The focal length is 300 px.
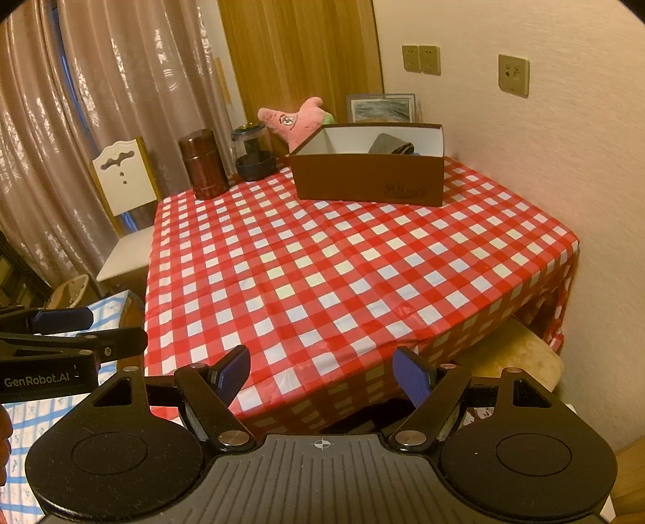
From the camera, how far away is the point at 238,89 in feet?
2.48

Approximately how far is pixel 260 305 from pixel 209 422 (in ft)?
1.36

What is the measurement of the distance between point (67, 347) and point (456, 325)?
41.8 centimetres

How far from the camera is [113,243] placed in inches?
63.99

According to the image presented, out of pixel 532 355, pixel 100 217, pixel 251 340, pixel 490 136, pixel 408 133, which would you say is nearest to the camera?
pixel 251 340

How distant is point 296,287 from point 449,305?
0.792ft

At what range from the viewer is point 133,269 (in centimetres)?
126.3

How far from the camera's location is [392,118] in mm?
813

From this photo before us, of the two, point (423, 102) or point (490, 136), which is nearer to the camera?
point (490, 136)

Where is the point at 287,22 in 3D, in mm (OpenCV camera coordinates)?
(-98, -773, 663)

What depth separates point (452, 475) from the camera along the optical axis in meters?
0.04

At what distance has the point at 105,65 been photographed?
980 mm

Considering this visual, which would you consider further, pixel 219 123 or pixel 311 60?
pixel 219 123

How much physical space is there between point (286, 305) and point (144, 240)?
1.34 m

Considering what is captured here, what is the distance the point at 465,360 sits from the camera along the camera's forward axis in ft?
1.77

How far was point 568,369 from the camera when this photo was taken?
0.57m

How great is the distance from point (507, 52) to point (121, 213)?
1852 millimetres

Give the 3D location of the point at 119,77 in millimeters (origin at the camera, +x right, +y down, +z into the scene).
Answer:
(-1065, -1072, 1065)

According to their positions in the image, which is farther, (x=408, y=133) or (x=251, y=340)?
(x=408, y=133)

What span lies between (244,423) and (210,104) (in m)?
1.69

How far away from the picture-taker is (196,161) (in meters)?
0.73

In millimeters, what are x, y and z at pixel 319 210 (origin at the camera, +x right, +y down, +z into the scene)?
(0, -150, 657)

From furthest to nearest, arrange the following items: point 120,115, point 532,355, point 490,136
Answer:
point 120,115
point 490,136
point 532,355
